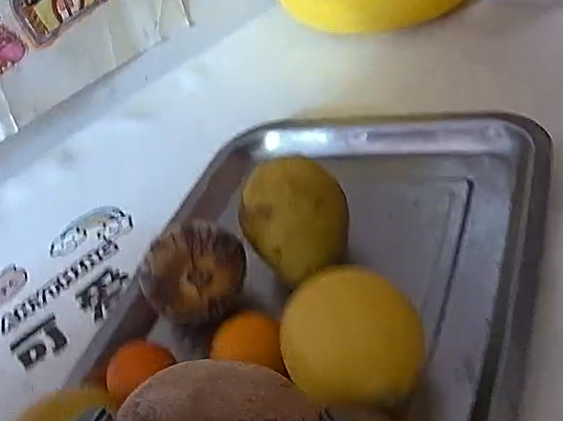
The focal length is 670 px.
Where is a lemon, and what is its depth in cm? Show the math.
Pixel: (353, 338)
Edges: (281, 332), (425, 340)
Size in pixels = sqrt((425 - 281)**2 + (340 - 332)**2) = 144 px
Real size ~ 5.4 cm
Distance from the camera = focal length * real size / size in pixels = 670 * 5.4 / 144 = 25.1 cm
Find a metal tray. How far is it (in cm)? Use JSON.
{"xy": [448, 197], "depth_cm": 33.0}
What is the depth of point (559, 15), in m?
0.420
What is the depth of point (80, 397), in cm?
26.0
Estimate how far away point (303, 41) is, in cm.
51.6
